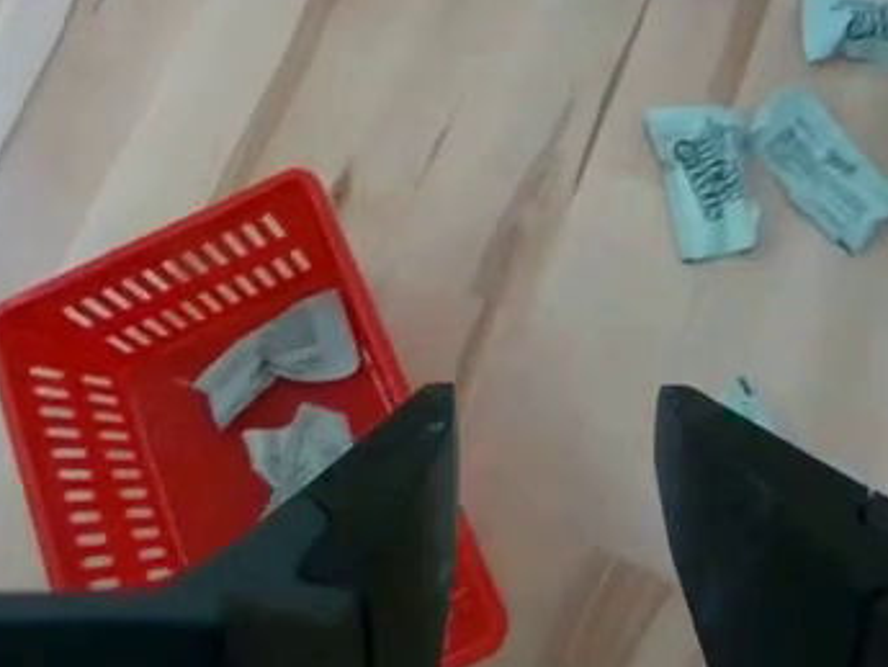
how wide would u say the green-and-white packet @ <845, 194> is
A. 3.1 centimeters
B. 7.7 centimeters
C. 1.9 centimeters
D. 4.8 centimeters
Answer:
A
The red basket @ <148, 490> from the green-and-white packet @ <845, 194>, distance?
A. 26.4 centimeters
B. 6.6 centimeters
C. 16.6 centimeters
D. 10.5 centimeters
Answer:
A
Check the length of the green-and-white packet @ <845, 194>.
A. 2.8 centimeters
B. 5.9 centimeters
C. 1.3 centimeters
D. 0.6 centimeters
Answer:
B
